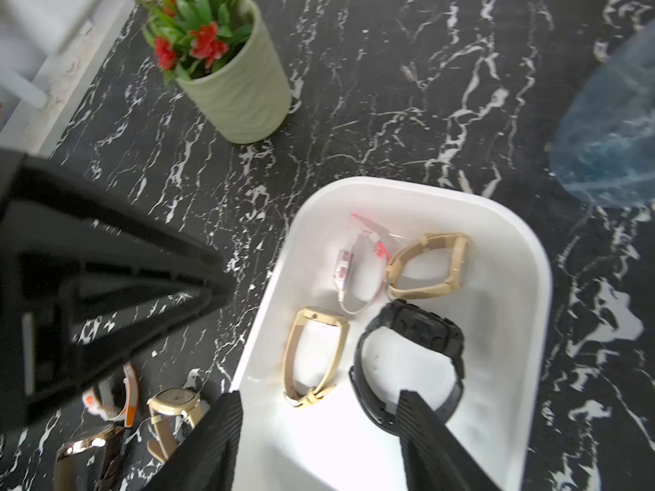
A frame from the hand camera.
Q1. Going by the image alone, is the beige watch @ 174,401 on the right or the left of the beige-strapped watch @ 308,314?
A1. left

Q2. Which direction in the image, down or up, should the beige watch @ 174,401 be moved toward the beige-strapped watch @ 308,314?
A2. up

